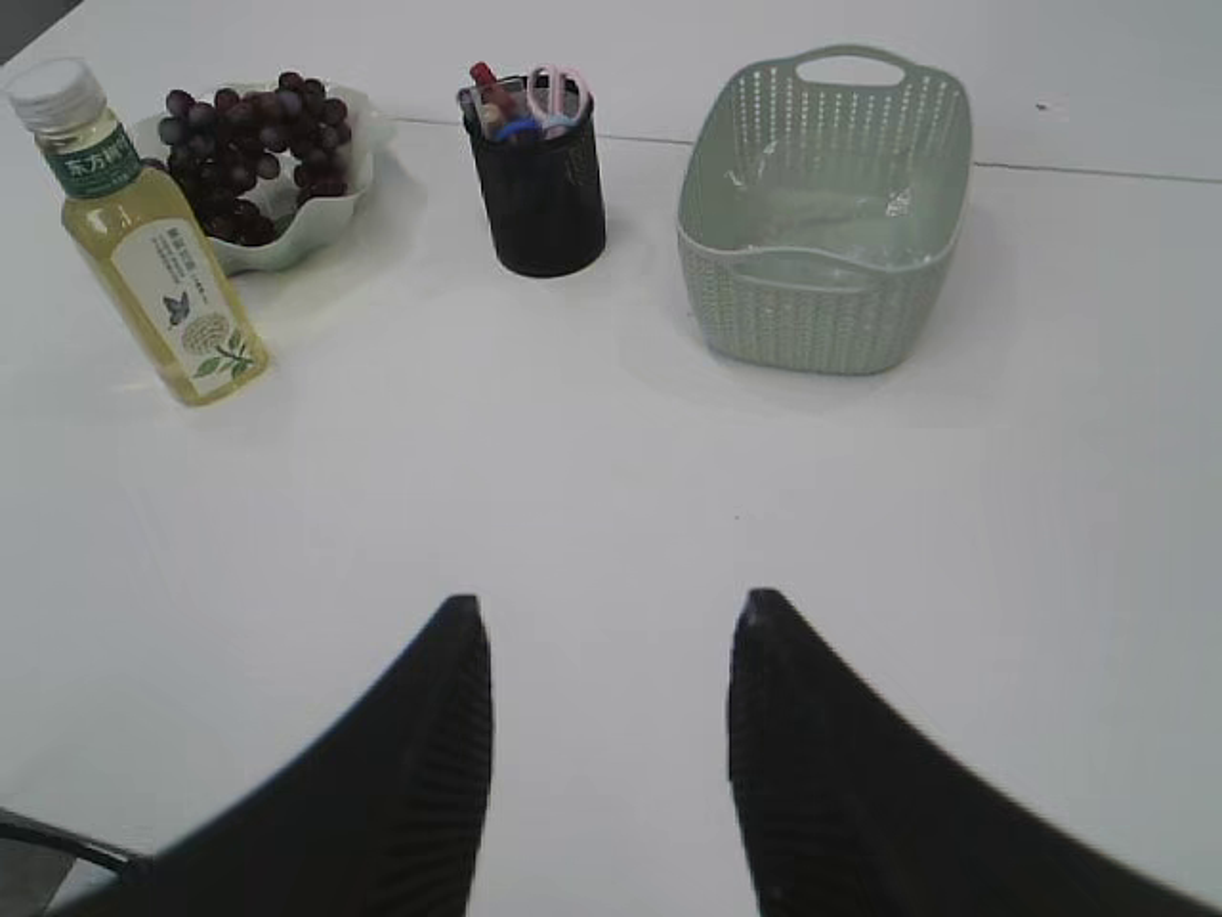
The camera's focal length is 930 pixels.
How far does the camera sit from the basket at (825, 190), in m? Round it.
Approx. 0.65 meters

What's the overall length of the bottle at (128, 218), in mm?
Approx. 202 millimeters

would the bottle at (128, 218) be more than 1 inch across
Yes

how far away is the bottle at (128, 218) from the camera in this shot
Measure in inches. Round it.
Approx. 19 inches

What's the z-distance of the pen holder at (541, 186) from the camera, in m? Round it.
Approx. 0.58 meters

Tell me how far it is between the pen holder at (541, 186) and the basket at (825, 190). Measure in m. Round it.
Approx. 0.20 meters

